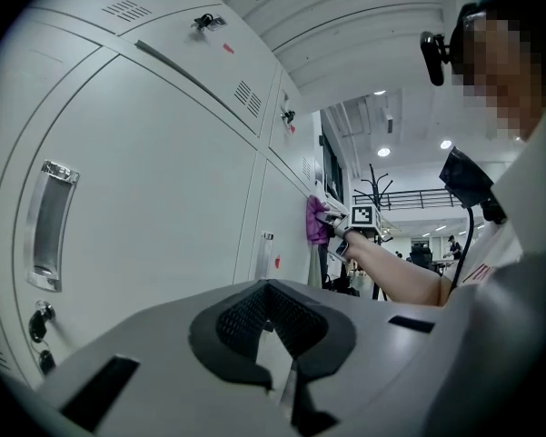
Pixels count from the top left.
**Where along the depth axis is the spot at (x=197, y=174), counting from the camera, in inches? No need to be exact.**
6

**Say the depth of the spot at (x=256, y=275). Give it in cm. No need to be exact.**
24

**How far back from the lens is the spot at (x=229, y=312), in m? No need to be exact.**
0.07

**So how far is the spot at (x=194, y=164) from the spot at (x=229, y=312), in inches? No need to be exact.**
6

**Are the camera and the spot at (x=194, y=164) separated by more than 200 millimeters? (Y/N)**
N

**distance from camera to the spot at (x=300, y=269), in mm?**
394

